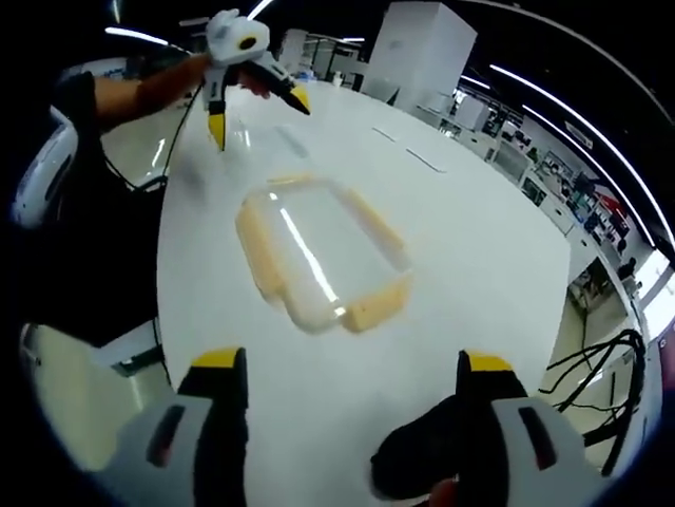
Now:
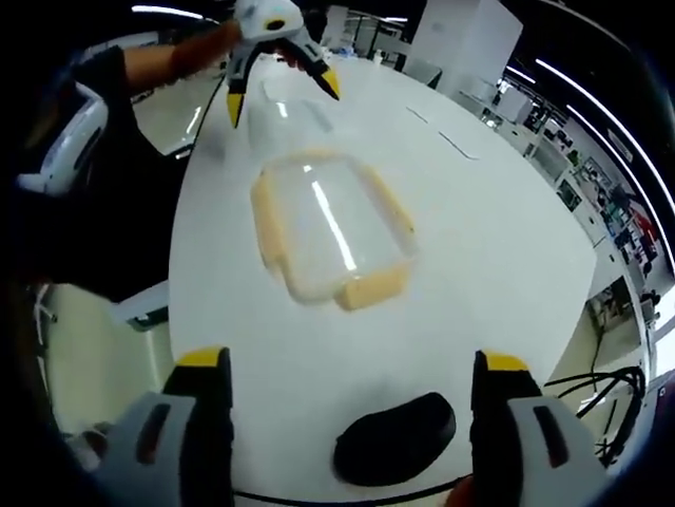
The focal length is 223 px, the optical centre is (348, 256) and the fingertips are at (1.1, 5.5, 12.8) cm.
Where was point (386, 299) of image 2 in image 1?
[391, 317]
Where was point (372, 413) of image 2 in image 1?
[397, 428]
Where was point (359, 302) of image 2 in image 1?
[365, 323]
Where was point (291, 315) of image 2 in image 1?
[297, 343]
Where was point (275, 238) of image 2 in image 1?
[271, 267]
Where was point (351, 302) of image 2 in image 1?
[359, 324]
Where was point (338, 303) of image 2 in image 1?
[345, 327]
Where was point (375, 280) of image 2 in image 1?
[379, 298]
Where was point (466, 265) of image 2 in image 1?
[457, 274]
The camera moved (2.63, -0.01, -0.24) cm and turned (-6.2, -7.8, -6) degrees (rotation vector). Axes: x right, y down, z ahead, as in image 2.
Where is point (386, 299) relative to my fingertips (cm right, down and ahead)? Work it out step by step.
Same point in image 1: (391, 317)
Lens distortion: small
Corrected for the turn = (391, 317) rotated by (6.2, 7.8, 6) degrees = (416, 299)
Parallax in x = 416 - 386 = 30 px
Pixels from centre = 416 - 348 = 68 px
Depth = (focal length * move right - pixels from centre * move ahead) / parallax = (223 * 2.63 - 68 * (-0.24)) / 30 = (586.49 - (-16.32)) / 30 = 602.81 / 30 = 20.1 cm
Right of the camera = (x - centre x) * depth / focal length = (386 - 348) * 20.1 / 223 = 3.4 cm
Down from the camera = (y - centre y) * depth / focal length = (299 - 256) * 20.1 / 223 = 3.9 cm
From the fingertips = (right, down, depth) - fingertips = (3.4, 3.9, 20.1) - (1.1, 5.5, 12.8) = (2.3, -1.6, 7.3) cm
Is that point where the fingertips would close? no
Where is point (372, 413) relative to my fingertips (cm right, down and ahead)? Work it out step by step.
Same point in image 1: (397, 428)
Lens distortion: too large to triangulate
Depth ~ 14.2 cm
Right of the camera ~ 1.9 cm
Down from the camera ~ 12.2 cm
From the fingertips = (right, down, depth) - fingertips = (1.9, 12.2, 14.2) - (1.1, 5.5, 12.8) = (0.8, 6.7, 1.4) cm
Is that point where the fingertips would close? no
